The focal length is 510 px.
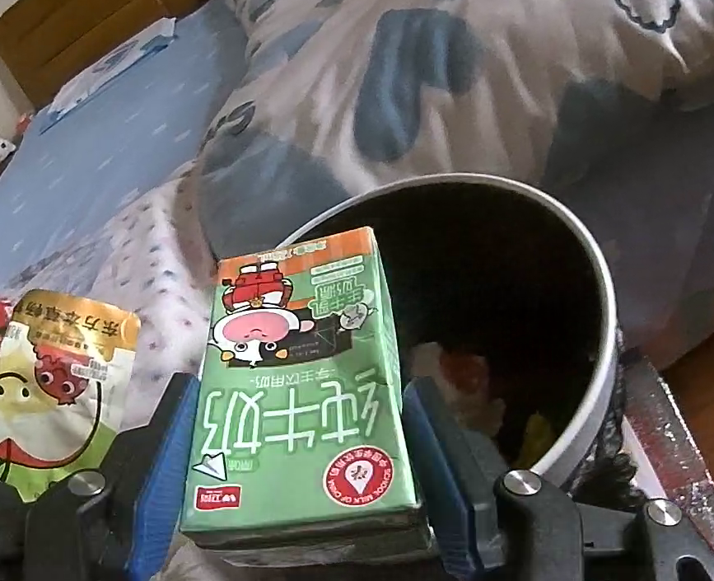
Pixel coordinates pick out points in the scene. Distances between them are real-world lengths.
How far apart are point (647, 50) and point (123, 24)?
227.7 cm

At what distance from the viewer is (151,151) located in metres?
0.863

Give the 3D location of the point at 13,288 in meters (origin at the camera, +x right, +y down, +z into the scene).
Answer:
(-0.561, 0.006, 0.698)

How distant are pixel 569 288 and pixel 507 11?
0.224 m

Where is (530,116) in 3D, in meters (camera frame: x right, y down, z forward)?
(0.121, -0.116, 0.319)

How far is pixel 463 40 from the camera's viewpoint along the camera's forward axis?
33.6 cm

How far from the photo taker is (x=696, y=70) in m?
0.298

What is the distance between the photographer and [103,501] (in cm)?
7.2

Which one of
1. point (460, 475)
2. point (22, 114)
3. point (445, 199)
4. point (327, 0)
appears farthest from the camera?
point (22, 114)

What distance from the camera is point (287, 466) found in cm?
9.9

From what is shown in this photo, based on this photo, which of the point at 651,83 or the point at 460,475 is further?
the point at 651,83

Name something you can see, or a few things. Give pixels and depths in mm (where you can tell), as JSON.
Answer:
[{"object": "bin", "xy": [606, 349], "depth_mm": 169}, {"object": "pouch", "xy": [50, 399]}, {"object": "green milk carton", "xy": [301, 399], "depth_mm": 110}]

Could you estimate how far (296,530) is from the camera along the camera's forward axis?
91 millimetres

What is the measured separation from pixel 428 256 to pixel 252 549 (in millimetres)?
226

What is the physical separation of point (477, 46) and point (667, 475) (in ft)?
1.507

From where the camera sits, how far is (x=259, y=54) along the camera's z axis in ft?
1.829

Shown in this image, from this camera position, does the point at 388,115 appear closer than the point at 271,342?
No

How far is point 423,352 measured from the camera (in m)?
0.318
